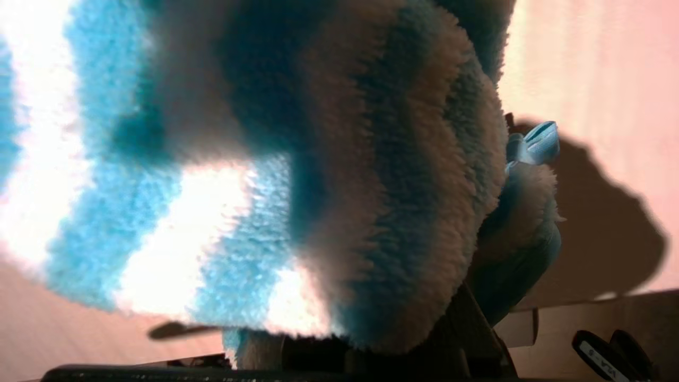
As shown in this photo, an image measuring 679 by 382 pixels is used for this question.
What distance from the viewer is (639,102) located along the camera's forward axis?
0.417 feet

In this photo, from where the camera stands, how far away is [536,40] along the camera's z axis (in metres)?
0.119

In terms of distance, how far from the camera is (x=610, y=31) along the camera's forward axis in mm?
117

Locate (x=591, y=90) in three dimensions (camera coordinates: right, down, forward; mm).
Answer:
(92, -39, 126)

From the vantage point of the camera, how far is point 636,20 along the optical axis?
115 mm

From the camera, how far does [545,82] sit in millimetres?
125

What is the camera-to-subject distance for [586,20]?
4.57 inches

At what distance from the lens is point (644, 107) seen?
5.04 inches

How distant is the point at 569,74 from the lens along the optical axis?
0.124m

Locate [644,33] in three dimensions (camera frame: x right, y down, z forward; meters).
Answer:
(0.103, -0.055, 0.117)

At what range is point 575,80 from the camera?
0.125 m

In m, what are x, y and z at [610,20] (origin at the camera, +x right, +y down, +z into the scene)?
(0.091, -0.059, 0.116)
